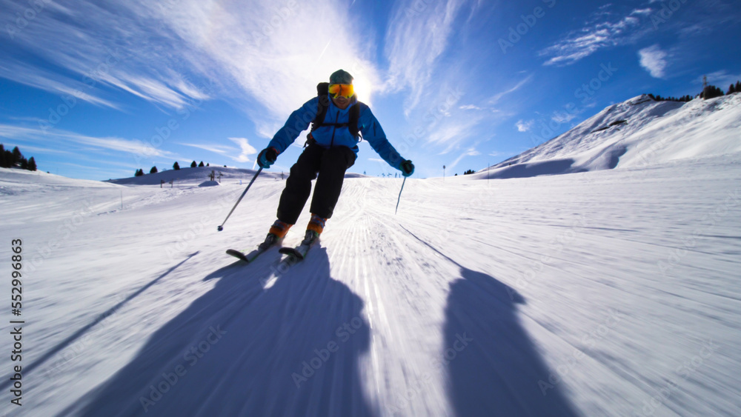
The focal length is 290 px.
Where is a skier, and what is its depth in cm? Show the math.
Pixel: (325, 154)
Endpoints: (270, 244), (352, 77)
Span in the image = √((352 - 270)² + (244 - 77)²) = 186 px
Actual span ≈ 169.3 cm
Depth = focal length × actual span / span in the image = 290 × 169.3 / 186 = 264.0 cm
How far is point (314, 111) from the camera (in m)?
2.694
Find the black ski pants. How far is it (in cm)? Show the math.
Pixel: (324, 181)
Endpoints: (283, 221), (344, 147)
Span in the image = √((344 - 283)² + (221 - 147)²) = 96 px
Actual span ≈ 81.3 cm
Depth = focal length × actual span / span in the image = 290 × 81.3 / 96 = 245.6 cm
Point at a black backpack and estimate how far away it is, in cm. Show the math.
Pixel: (323, 112)
Endpoints: (318, 105), (361, 137)
Span in the image = √((361 - 318)² + (137 - 105)²) = 54 px
Actual span ≈ 49.4 cm
Depth = focal length × actual span / span in the image = 290 × 49.4 / 54 = 265.3 cm
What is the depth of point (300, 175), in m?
2.495
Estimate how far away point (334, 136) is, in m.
2.676
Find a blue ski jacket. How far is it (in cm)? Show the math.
Pixel: (337, 132)
Endpoints: (285, 122), (402, 158)
Span in the image = √((402 - 285)² + (158 - 122)²) = 122 px
Actual span ≈ 113.9 cm
Depth = focal length × actual span / span in the image = 290 × 113.9 / 122 = 270.7 cm
